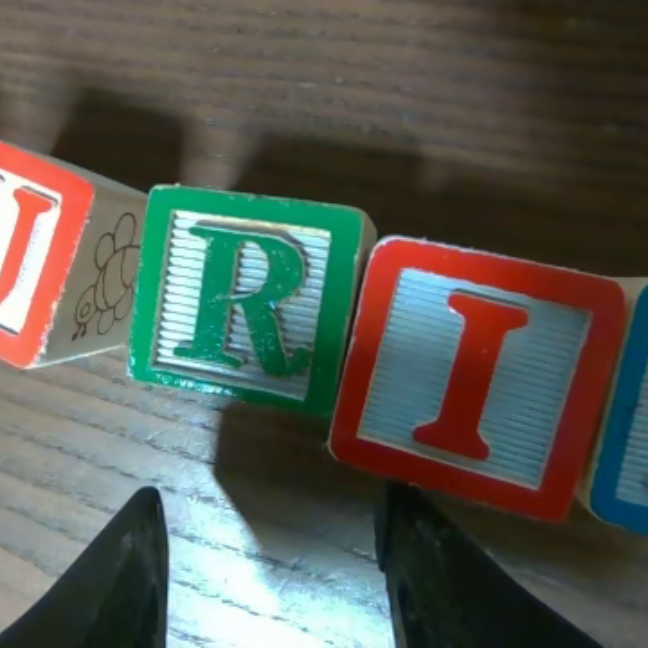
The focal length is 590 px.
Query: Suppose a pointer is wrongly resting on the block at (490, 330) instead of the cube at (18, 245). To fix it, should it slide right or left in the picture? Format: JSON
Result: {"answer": "left"}
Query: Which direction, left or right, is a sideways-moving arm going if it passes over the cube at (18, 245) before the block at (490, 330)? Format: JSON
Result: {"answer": "right"}
